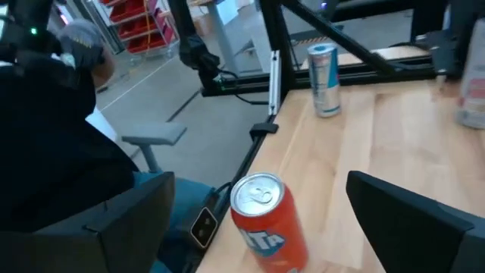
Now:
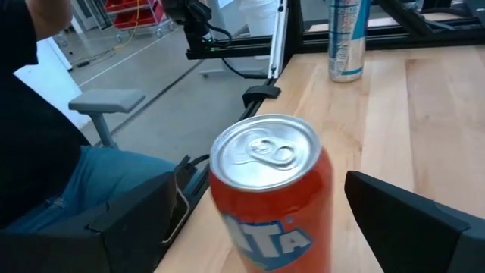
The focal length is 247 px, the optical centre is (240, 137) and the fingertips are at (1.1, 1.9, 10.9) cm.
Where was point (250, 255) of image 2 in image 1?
[254, 248]
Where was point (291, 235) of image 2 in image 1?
[273, 236]
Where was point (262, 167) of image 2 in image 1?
[256, 204]
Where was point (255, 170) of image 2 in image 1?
[253, 206]
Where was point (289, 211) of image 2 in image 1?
[270, 225]
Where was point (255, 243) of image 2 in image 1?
[256, 242]
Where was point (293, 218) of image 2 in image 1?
[272, 228]
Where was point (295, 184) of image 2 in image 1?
[271, 212]
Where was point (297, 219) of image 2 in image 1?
[274, 228]
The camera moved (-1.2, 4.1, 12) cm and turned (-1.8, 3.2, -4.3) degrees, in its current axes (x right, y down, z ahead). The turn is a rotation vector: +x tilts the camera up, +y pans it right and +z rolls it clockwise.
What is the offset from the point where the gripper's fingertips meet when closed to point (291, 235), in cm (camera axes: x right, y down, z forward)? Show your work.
Match in image 1: (273, 236)
Lens distortion: small
Without the rotation = (273, 236) rotated by (1.8, -3.2, 4.3) degrees = (252, 228)
Parallax in x = 252 - 291 = -39 px
Pixels from centre = 252 - 240 = 12 px
Depth = (focal length × move right - pixels from centre × move ahead) / parallax = (247 × (-1.2) - 12 × 12) / (-39) = (-296.4 - 144) / (-39) = -440.4 / (-39) = 11.3 cm
Right of the camera = (x - centre x) × depth / focal length = (291 - 240) × 11.3 / 247 = 2.3 cm
Down from the camera = (y - centre y) × depth / focal length = (235 - 137) × 11.3 / 247 = 4.5 cm
From the fingertips = (right, down, depth) - fingertips = (2.3, 4.5, 11.3) - (1.1, 1.9, 10.9) = (1.2, 2.6, 0.4) cm
Between the fingers? no
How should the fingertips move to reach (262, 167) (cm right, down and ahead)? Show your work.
Match in image 1: (256, 204)
Lens distortion: small
Without the rotation = (256, 204) rotated by (1.8, -3.2, 4.3) degrees = (237, 196)
Parallax in y = 196 - 167 = 29 px
Pixels from centre = 196 - 137 = 59 px
Depth = (focal length × move down - pixels from centre × move ahead) / parallax = (247 × 4.1 - 59 × 12) / 29 = (1012.7 - 708) / 29 = 304.7 / 29 = 10.5 cm
Right of the camera = (x - centre x) × depth / focal length = (262 - 240) × 10.5 / 247 = 0.9 cm
Down from the camera = (y - centre y) × depth / focal length = (167 - 137) × 10.5 / 247 = 1.3 cm
From the fingertips = (right, down, depth) - fingertips = (0.9, 1.3, 10.5) - (1.1, 1.9, 10.9) = (-0.2, -0.6, -0.4) cm
Between the fingers? yes
